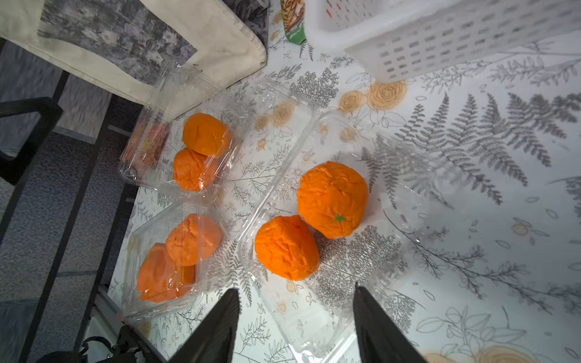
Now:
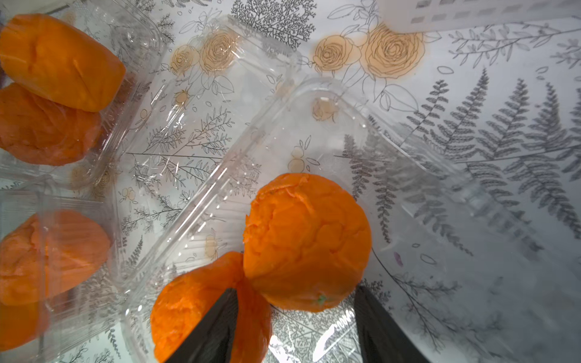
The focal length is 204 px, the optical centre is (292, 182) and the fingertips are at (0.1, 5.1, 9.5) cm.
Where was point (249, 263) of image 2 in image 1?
[304, 209]
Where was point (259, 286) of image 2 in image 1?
[311, 220]
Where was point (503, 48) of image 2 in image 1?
[455, 79]
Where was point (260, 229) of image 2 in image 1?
[304, 186]
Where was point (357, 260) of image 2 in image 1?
[354, 195]
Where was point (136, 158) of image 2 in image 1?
[235, 183]
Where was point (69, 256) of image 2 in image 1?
[205, 238]
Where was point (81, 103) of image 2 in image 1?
[213, 153]
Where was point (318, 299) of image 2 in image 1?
[335, 217]
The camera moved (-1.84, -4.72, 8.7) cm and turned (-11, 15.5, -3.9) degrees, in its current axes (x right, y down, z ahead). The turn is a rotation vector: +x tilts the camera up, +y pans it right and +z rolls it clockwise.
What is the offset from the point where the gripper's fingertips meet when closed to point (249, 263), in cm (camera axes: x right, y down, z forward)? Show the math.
Match in image 1: (304, 209)
Lens distortion: small
With the camera's turn undone = (304, 209) rotated by (11, -15.5, 3.9) degrees = (248, 168)
Disparity in y = 168 - 263 = -95 px
Pixels from centre = 168 - 182 = -14 px
Depth = (focal length * move down - pixels from centre * move ahead) / disparity = (204 * (-4.72) - (-14) * 8.7) / (-95) = (-962.88 - (-121.8)) / (-95) = -841.08 / (-95) = 8.9 cm
Right of the camera ≈ -1.9 cm
Down from the camera ≈ 3.3 cm
From the fingertips = (right, down, depth) - fingertips = (-1.9, 3.3, 8.9) - (0.1, 5.1, 9.5) = (-2.0, -1.8, -0.6) cm
Would the fingertips close on that exact spot? no
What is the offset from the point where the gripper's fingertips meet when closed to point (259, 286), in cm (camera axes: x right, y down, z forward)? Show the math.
Match in image 1: (311, 220)
Lens distortion: small
With the camera's turn undone = (311, 220) rotated by (11, -15.5, 3.9) degrees = (254, 180)
Disparity in y = 180 - 286 = -106 px
Pixels from centre = 180 - 182 = -2 px
Depth = (focal length * move down - pixels from centre * move ahead) / disparity = (204 * (-4.72) - (-2) * 8.7) / (-106) = (-962.88 - (-17.4)) / (-106) = -945.48 / (-106) = 8.9 cm
Right of the camera ≈ -1.4 cm
Down from the camera ≈ 4.3 cm
From the fingertips = (right, down, depth) - fingertips = (-1.4, 4.3, 8.9) - (0.1, 5.1, 9.5) = (-1.5, -0.8, -0.6) cm
Would the fingertips close on that exact spot? yes
